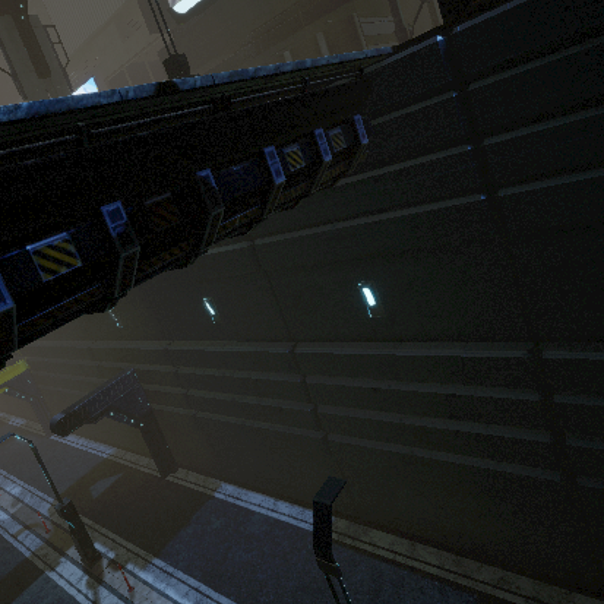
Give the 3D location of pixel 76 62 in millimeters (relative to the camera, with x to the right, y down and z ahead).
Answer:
(-19129, -20349, 35947)

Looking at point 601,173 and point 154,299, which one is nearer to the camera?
point 601,173

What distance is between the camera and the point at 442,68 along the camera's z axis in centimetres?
778

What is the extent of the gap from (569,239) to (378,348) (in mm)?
4750

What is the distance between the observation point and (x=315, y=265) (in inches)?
456

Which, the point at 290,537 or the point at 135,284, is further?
the point at 290,537

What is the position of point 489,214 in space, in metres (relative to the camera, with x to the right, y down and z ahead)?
(3.30, -1.62, 8.61)

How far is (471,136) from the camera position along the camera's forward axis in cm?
828

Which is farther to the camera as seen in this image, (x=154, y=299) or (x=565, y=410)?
(x=154, y=299)

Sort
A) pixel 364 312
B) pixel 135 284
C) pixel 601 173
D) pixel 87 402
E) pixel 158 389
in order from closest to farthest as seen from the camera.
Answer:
pixel 135 284 → pixel 601 173 → pixel 364 312 → pixel 87 402 → pixel 158 389

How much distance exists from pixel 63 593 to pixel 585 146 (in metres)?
19.3

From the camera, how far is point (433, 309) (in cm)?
1036

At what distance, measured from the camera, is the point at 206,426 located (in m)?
17.6

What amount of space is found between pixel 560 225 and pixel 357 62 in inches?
180

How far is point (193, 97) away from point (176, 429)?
16.5 m

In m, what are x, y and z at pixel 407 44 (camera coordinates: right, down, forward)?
(1.90, -4.71, 8.26)

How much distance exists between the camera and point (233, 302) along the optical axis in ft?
45.8

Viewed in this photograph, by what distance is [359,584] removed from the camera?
13296 millimetres

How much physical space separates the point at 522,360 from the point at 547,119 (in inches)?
176

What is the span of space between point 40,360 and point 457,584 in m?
22.5

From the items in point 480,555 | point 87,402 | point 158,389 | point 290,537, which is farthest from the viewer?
point 158,389

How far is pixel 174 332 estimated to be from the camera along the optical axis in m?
16.5

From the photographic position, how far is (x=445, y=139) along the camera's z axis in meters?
8.33
